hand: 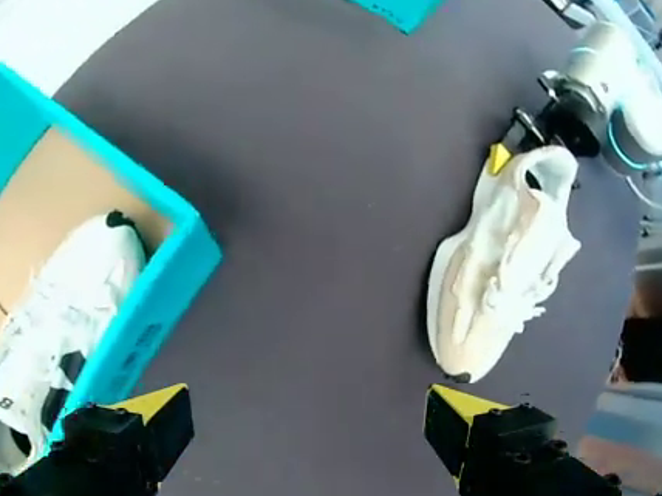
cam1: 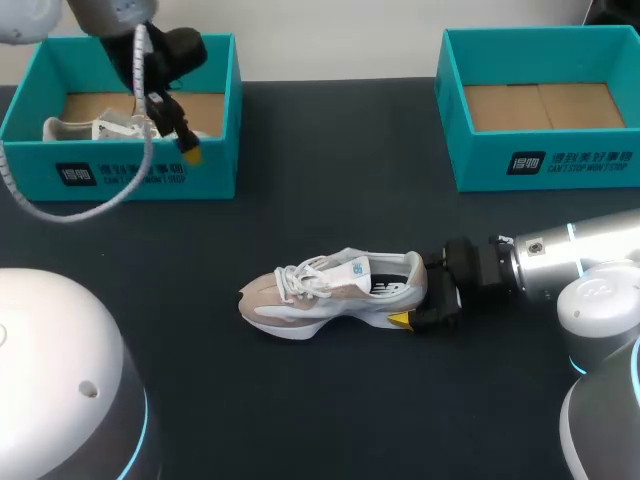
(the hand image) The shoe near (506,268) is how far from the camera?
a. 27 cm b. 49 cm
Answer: a.
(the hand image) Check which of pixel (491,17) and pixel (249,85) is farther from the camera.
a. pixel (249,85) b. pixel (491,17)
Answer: b.
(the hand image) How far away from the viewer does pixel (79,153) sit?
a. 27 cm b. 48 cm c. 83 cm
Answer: a.
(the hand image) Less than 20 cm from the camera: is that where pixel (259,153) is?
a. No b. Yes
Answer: a.
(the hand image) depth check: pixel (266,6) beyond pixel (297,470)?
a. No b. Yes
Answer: b.
